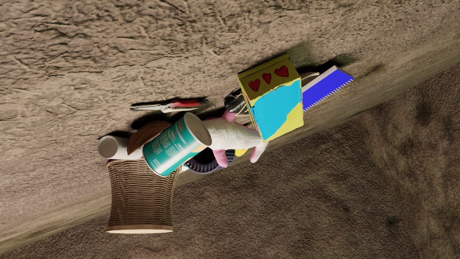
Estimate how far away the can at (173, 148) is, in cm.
82.2
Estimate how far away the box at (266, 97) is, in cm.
76.3
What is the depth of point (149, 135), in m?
0.731
